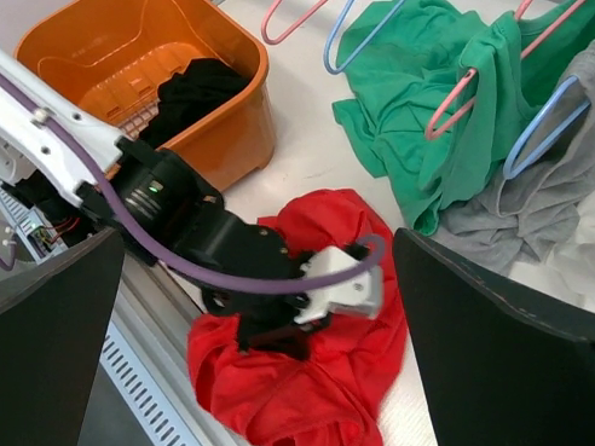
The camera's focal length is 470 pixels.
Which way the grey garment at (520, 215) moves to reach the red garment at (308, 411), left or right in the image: left.
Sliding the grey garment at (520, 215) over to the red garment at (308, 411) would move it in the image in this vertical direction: down.
